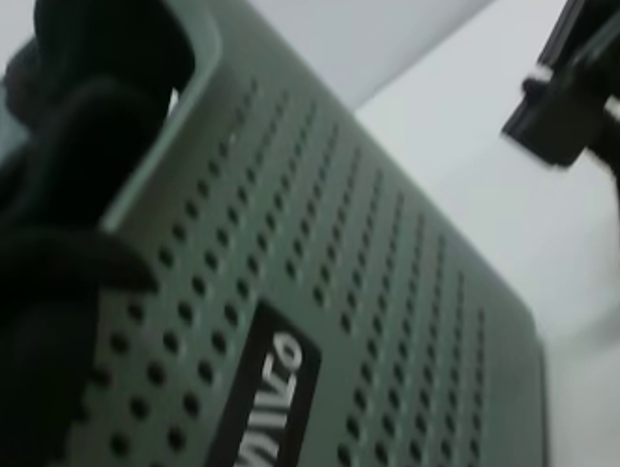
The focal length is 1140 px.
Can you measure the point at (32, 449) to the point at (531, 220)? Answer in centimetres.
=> 34.4cm.
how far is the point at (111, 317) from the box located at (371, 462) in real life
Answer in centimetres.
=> 7.3cm.
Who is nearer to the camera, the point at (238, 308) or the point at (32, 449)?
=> The point at (32, 449).
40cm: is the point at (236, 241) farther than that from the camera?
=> No.
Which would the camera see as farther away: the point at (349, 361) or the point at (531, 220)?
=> The point at (531, 220).
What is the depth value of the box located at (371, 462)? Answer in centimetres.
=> 25.1cm.
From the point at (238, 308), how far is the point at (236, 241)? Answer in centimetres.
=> 1.9cm.
